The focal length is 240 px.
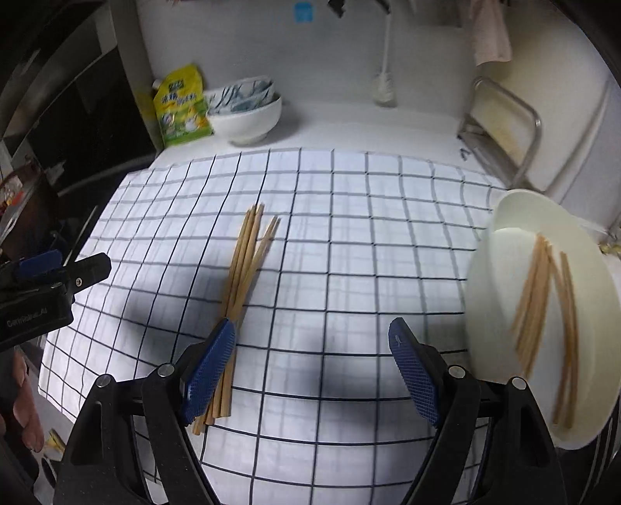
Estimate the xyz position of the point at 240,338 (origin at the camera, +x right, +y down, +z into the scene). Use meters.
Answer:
(-0.064, 0.067, 0.203)

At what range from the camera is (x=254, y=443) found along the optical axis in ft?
0.497

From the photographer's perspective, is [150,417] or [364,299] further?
[364,299]

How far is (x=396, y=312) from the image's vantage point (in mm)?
210

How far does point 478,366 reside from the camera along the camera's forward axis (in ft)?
0.489

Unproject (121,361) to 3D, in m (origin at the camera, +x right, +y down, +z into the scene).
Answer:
(-0.209, 0.106, 0.184)

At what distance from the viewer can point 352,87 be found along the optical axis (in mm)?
366

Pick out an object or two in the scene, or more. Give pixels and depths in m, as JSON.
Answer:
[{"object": "cream plate", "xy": [501, 249], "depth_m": 0.212}, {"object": "brush", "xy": [384, 89], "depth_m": 0.348}, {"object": "white checked cloth", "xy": [349, 218], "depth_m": 0.274}]

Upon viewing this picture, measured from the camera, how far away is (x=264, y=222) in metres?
0.275

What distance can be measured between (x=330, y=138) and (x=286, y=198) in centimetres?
18.1

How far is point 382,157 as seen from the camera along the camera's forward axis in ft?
0.981

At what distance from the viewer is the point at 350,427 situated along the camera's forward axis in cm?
15.7

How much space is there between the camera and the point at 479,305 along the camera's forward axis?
159 mm

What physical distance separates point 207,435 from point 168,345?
9.7 cm

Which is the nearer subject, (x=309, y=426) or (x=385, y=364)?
(x=309, y=426)

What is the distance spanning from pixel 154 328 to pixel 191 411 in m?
0.194

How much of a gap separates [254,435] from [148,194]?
0.393 meters

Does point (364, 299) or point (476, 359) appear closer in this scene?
point (476, 359)
